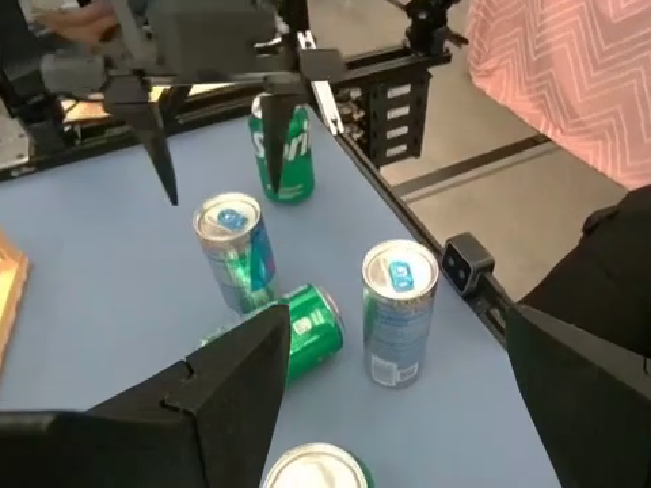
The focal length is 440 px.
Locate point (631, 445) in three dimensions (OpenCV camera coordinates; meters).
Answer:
(0.045, 0.030, 0.061)

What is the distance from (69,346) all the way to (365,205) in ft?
1.162

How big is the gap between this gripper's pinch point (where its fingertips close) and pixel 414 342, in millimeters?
235

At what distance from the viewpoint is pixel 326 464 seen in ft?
0.757

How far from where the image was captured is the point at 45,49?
54.2 cm

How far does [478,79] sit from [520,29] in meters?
0.417

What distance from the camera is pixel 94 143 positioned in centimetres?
65.4

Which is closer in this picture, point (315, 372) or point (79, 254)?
point (315, 372)

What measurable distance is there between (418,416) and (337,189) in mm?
315

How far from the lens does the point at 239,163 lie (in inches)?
25.01

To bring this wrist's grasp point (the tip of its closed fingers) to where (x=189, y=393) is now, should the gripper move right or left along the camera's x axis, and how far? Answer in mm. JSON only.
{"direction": "left", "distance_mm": 38}

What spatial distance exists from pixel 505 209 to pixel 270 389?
193.2 centimetres

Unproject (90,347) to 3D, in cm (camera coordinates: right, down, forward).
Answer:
(-22.6, 10.0, 43.8)

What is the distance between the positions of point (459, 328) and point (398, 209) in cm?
18.5

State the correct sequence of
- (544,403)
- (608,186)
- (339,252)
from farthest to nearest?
1. (608,186)
2. (339,252)
3. (544,403)

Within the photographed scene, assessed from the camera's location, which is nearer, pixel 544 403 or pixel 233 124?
pixel 544 403

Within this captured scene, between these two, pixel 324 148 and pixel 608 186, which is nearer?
pixel 324 148

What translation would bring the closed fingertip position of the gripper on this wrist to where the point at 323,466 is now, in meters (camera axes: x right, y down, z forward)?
(-0.019, 0.097, 0.122)

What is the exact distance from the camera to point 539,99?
2232 mm

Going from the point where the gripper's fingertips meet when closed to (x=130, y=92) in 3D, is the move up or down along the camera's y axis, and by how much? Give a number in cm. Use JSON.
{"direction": "up", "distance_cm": 11.5}

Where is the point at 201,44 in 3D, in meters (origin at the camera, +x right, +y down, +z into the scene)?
(-0.066, -0.107, 0.240)

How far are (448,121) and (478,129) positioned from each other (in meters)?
0.168

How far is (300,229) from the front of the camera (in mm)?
533

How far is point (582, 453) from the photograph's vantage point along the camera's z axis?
7.3cm

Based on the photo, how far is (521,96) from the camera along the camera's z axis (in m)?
2.327

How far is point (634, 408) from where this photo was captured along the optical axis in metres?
0.060

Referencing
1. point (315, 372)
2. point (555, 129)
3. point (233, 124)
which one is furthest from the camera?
point (555, 129)
